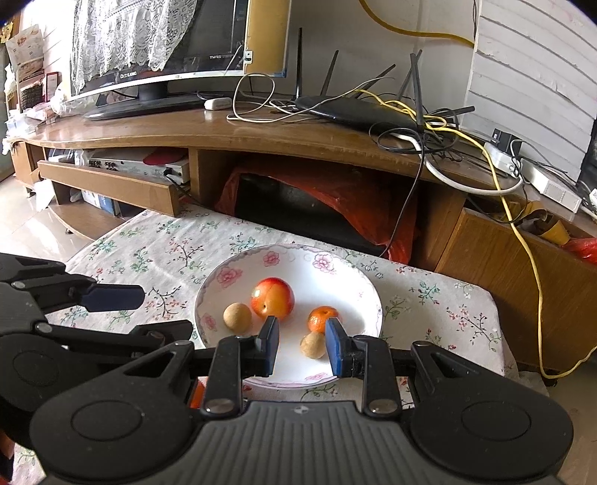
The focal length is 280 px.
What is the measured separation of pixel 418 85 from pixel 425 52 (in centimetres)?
19.4

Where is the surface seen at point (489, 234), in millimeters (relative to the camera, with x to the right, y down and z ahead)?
(244, -32, 299)

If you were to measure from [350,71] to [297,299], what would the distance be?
0.595 m

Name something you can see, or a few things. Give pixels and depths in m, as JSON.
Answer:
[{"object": "monitor", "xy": [178, 41], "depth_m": 0.458}, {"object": "long wooden TV stand", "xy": [238, 130], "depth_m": 0.373}, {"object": "orange plastic sheet", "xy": [358, 193], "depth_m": 0.448}, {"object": "black router", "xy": [355, 111], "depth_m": 0.432}]

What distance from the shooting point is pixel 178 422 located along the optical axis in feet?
0.153

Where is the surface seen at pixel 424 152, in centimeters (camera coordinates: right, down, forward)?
(15.9, -13.8, 31.4)

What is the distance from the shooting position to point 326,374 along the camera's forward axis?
215 millimetres

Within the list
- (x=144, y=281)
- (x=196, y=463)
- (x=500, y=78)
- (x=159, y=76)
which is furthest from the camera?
(x=159, y=76)

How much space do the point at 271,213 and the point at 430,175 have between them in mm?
277

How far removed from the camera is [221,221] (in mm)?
432

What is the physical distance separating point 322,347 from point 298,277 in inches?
4.37

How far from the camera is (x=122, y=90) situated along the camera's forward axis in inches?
28.68

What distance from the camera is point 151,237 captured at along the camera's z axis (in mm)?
380

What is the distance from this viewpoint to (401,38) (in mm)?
489

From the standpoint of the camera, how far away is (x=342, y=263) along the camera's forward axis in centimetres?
32.1

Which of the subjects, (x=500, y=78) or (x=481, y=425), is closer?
(x=481, y=425)

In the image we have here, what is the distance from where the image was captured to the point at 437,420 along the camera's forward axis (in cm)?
4.8

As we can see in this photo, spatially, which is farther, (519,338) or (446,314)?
(519,338)
